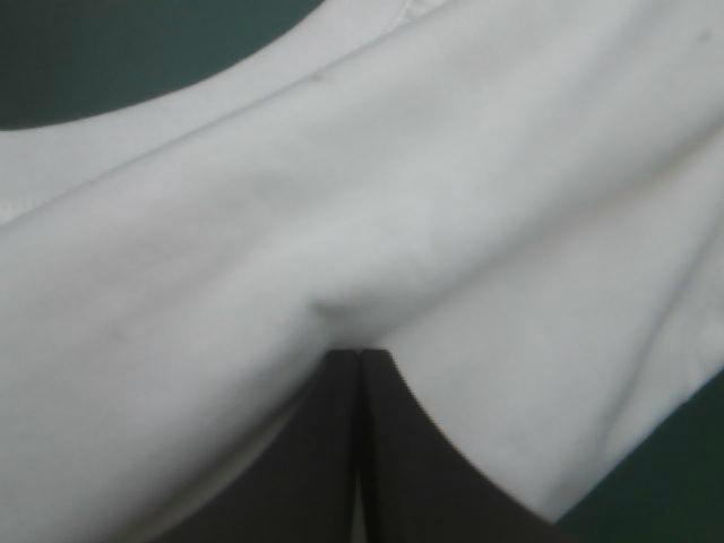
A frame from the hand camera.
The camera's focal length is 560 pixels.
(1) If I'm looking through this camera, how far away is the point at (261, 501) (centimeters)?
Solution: 6.6 cm
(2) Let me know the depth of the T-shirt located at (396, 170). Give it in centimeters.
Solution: 12.6 cm
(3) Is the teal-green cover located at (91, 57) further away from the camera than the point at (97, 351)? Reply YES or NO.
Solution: YES
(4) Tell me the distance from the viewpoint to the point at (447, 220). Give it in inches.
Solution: 4.9 in
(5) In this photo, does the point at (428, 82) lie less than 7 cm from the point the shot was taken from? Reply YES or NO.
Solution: NO
